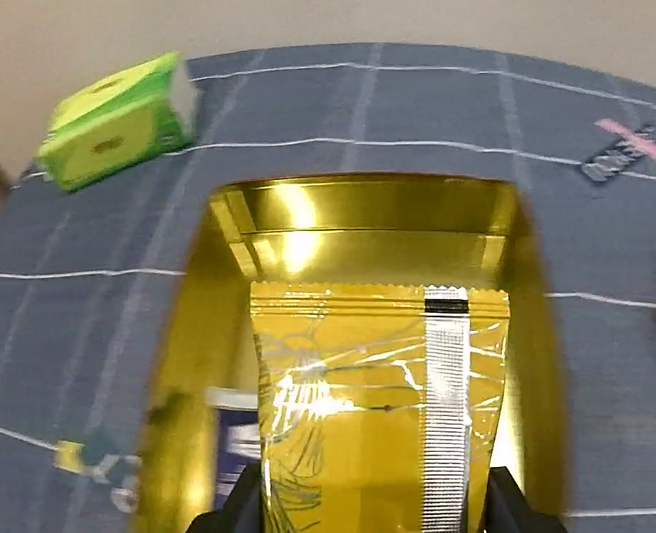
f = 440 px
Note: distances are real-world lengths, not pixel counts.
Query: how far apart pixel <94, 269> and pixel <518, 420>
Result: approximately 303 millimetres
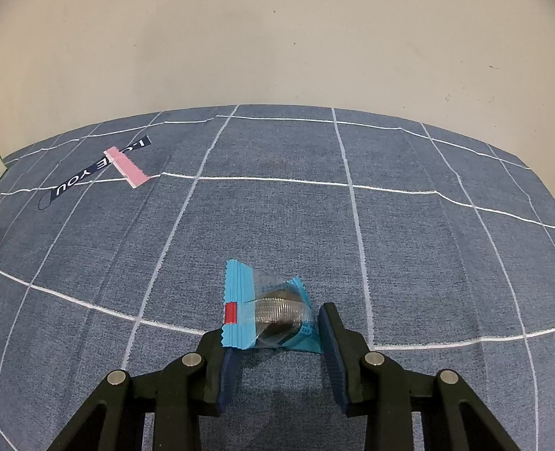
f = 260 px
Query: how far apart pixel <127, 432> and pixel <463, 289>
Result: approximately 184 millimetres
